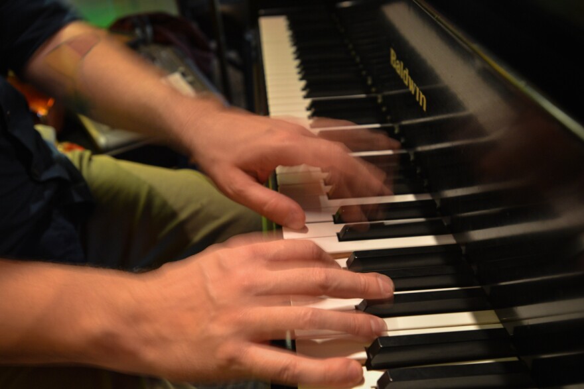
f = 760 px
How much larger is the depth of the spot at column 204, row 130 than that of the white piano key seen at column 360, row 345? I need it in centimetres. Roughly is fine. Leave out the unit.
15
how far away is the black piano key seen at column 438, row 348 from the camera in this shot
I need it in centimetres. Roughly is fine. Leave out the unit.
51
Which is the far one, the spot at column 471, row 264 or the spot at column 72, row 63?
spot at column 72, row 63
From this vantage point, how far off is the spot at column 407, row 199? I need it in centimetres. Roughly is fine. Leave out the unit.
62
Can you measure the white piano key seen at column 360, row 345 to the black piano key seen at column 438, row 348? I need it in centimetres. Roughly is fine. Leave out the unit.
5
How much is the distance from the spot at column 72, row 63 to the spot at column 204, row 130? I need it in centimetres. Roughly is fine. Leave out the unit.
19
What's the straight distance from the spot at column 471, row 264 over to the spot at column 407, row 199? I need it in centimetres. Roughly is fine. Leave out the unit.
9
